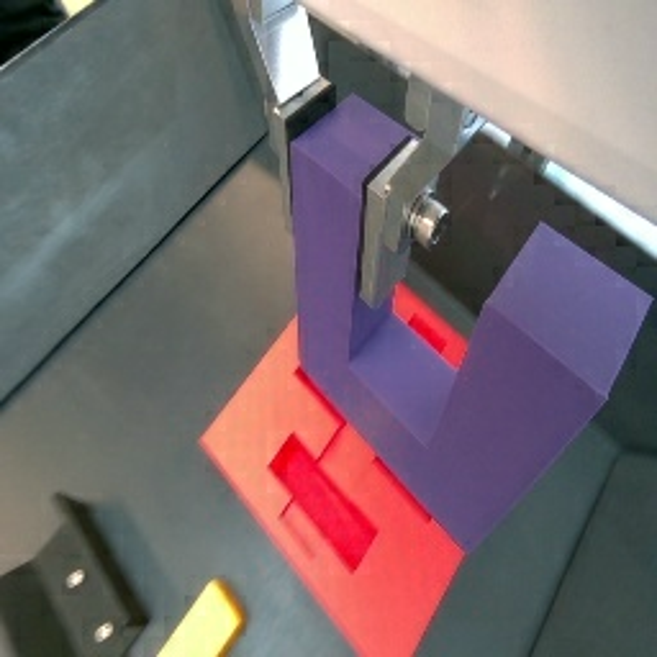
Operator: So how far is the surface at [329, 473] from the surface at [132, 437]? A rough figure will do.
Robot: I get 23 cm.
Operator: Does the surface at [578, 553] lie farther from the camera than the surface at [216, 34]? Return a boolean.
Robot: false
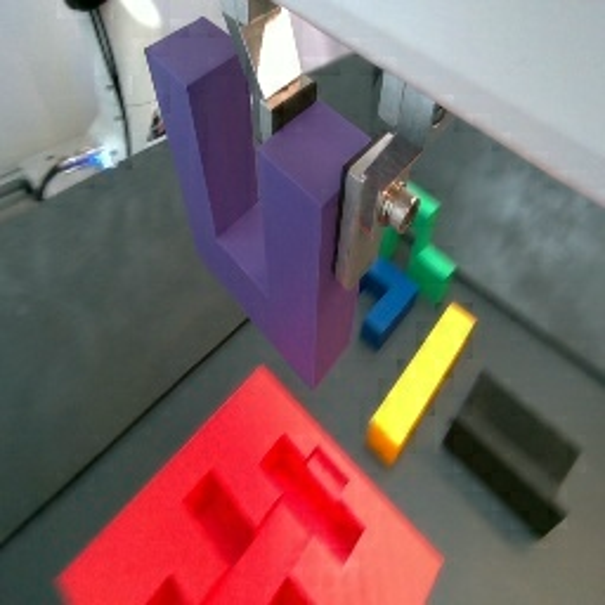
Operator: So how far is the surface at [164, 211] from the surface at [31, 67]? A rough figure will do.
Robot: I get 54 cm.
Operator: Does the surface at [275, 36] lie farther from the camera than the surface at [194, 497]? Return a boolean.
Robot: false
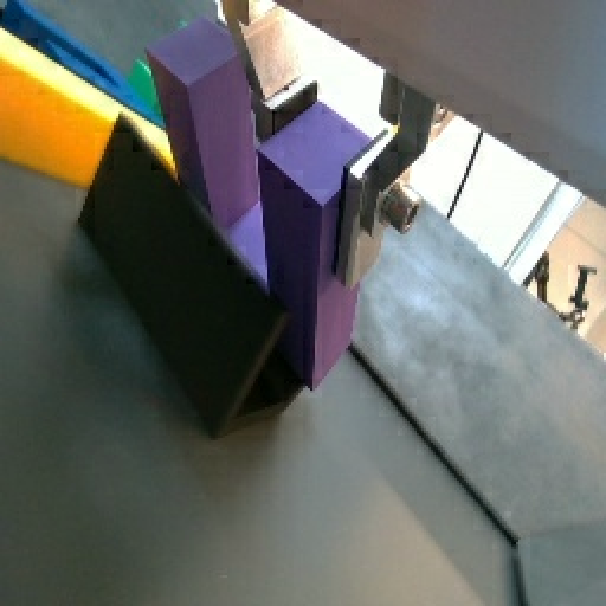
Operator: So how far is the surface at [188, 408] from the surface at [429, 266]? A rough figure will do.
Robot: I get 34 cm.
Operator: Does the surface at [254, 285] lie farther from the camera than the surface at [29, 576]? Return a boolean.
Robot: true
